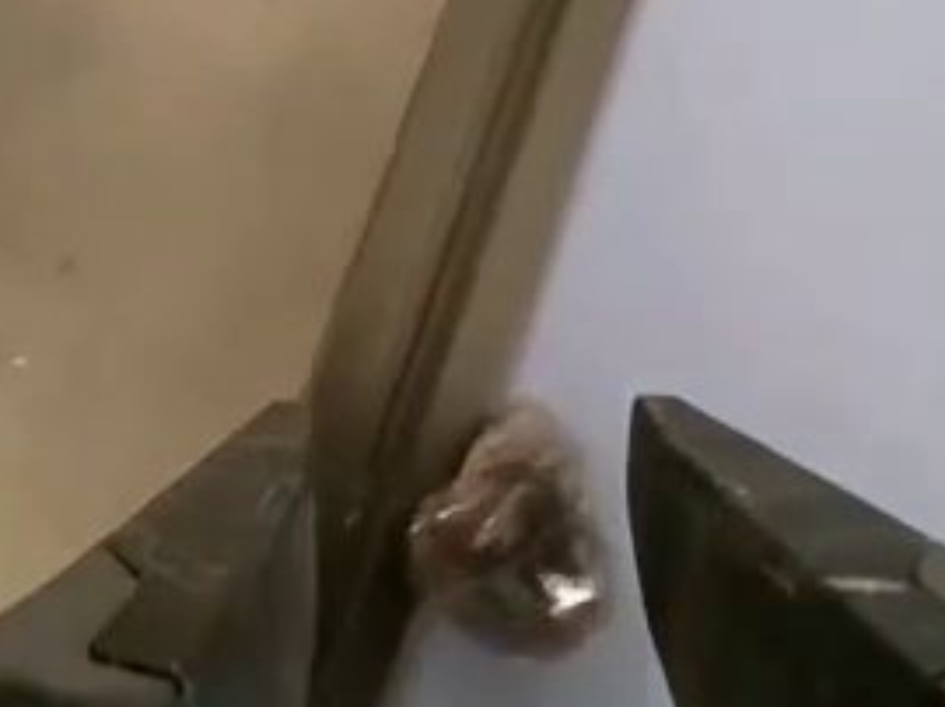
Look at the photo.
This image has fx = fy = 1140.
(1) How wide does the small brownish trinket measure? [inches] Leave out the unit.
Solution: 0.8
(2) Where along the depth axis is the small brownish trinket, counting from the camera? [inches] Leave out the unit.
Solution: 4.8
